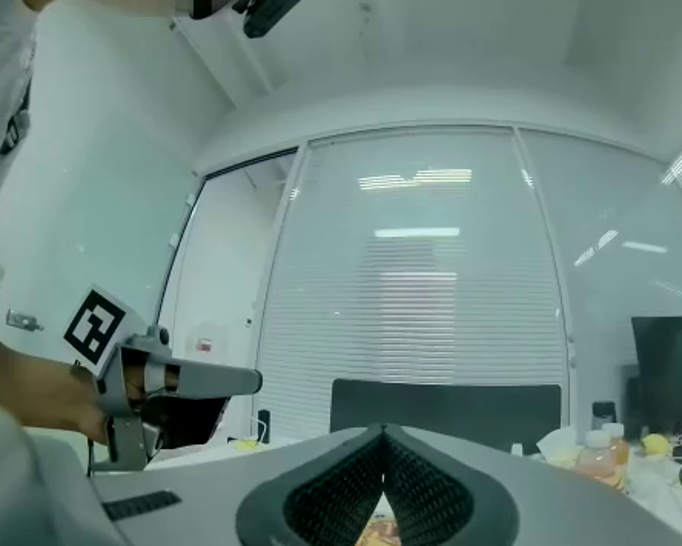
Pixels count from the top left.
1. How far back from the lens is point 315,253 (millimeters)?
1088 millimeters
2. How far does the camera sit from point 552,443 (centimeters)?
38.2 centimeters
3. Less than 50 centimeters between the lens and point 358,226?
no
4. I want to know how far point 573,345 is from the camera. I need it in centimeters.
55.6 centimeters
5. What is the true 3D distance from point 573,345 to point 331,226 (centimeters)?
115.3 centimeters
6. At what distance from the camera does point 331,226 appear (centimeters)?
113.0 centimeters
